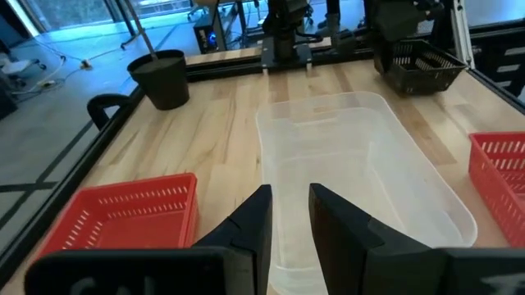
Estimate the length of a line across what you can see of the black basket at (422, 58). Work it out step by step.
True size ~ 13.1 cm
Edge pixels: (384, 50), (448, 86)
Size in pixels = sqrt((448 - 384)**2 + (86 - 50)**2) = 73 px
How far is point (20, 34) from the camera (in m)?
4.139
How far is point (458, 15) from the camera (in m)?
0.564
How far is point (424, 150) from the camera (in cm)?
39.1
